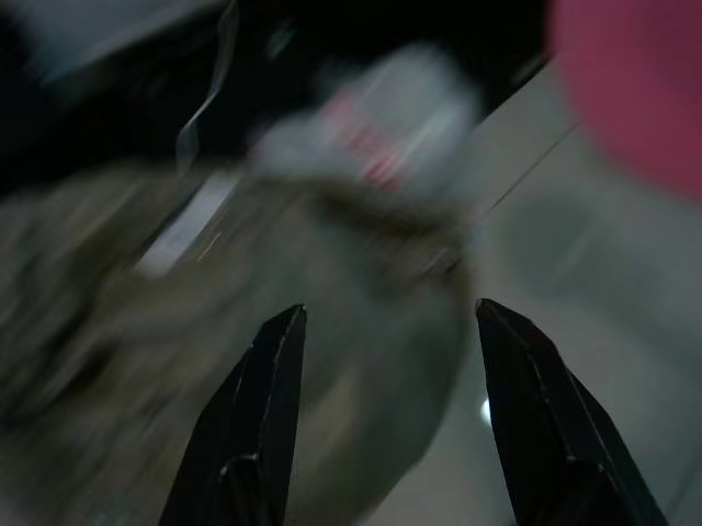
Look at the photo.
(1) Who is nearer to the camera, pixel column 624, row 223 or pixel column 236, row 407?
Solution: pixel column 236, row 407
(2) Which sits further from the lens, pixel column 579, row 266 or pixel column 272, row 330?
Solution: pixel column 579, row 266
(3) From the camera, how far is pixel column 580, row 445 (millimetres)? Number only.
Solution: 68
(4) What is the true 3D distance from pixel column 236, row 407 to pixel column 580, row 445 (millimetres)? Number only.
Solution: 55
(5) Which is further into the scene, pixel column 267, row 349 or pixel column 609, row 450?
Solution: pixel column 267, row 349
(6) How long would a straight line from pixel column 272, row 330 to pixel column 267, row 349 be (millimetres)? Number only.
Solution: 9
